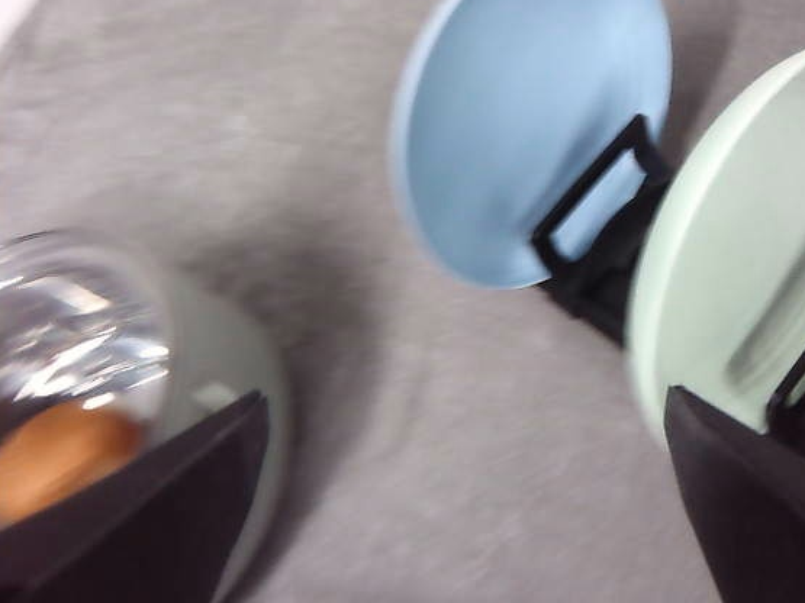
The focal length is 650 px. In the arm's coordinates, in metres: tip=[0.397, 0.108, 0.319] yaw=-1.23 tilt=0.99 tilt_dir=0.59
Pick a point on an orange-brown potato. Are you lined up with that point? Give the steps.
Orange-brown potato: pixel (52, 458)
Where the gripper would land, going straight down: (650, 586)
Gap right in the picture ≈ -0.316 m
Gap up in the picture ≈ 0.061 m
Picture right, in the arm's axes = (cos(yaw), sin(yaw)) = (cos(-1.23), sin(-1.23)) = (0.334, -0.942)
Picture up, in the arm's axes = (-sin(yaw), cos(yaw)) = (0.942, 0.334)
Move = gap right × picture right + gap up × picture up = -0.316 × (0.334, -0.942) + 0.061 × (0.942, 0.334) = (-0.048, 0.318) m
Goal = tip + move = (0.397, 0.108) + (-0.048, 0.318) = (0.349, 0.426) m
Distance to move = √((-0.048)² + 0.318²) = 0.322 m
Lined up (within 0.02 m)? 0.322 ≥ 0.02, so no
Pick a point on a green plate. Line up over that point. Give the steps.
Green plate: pixel (772, 241)
Where the gripper would land, going straight down: (650, 586)
Gap right in the picture ≈ 0.090 m
Gap up in the picture ≈ 0.141 m
Picture right, in the arm's axes = (cos(yaw), sin(yaw)) = (cos(-1.23), sin(-1.23)) = (0.334, -0.942)
Picture up, in the arm's axes = (-sin(yaw), cos(yaw)) = (0.942, 0.334)
Move = gap right × picture right + gap up × picture up = 0.090 × (0.334, -0.942) + 0.141 × (0.942, 0.334) = (0.163, -0.038) m
Goal = tip + move = (0.397, 0.108) + (0.163, -0.038) = (0.560, 0.070) m
Distance to move = √(0.163² + (-0.038)²) = 0.167 m
Lined up already (within 0.02 m)? 0.167 ≥ 0.02, so no
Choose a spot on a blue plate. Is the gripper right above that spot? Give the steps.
Blue plate: pixel (534, 110)
Where the gripper would land, going straight down: (650, 586)
Gap right in the picture ≈ -0.019 m
Gap up in the picture ≈ 0.245 m
Picture right, in the arm's axes = (cos(yaw), sin(yaw)) = (cos(-1.23), sin(-1.23)) = (0.334, -0.942)
Picture up, in the arm's axes = (-sin(yaw), cos(yaw)) = (0.942, 0.334)
Move = gap right × picture right + gap up × picture up = -0.019 × (0.334, -0.942) + 0.245 × (0.942, 0.334) = (0.224, 0.100) m
Goal = tip + move = (0.397, 0.108) + (0.224, 0.100) = (0.621, 0.208) m
Distance to move = √(0.224² + 0.100²) = 0.245 m
Lined up (within 0.02 m)? 0.245 ≥ 0.02, so no
